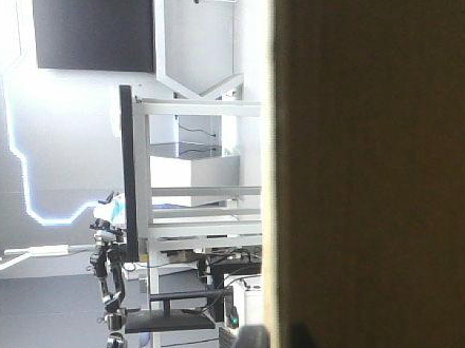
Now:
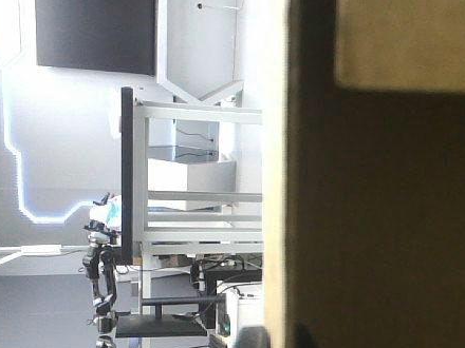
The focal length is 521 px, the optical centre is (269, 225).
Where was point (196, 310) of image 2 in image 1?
[204, 304]
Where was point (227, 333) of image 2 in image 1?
[236, 325]
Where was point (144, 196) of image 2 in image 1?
[147, 193]
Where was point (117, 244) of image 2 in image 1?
[123, 241]
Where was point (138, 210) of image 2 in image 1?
[142, 207]
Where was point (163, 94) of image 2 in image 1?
[163, 91]
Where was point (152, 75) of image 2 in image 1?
[152, 72]
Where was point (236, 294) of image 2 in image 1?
[242, 287]
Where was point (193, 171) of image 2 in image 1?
[197, 167]
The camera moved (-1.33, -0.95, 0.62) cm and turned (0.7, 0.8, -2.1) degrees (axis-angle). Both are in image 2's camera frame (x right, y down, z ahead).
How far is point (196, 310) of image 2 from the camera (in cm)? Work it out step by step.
Match in image 1: (204, 304)
Lens distortion: small
Corrected for the turn = (204, 304) rotated by (-0.7, -0.8, 2.1) degrees = (193, 308)
Shift in x = 193 − 196 = -3 px, too small to triangulate
Estimated depth ≈ 268.7 cm
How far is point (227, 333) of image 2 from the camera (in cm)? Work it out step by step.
Match in image 1: (236, 325)
Lens distortion: small
Corrected for the turn = (236, 325) rotated by (-0.7, -0.8, 2.1) degrees = (225, 330)
Shift in y = 330 − 333 = -3 px, too small to triangulate
Estimated depth ≈ 241.4 cm
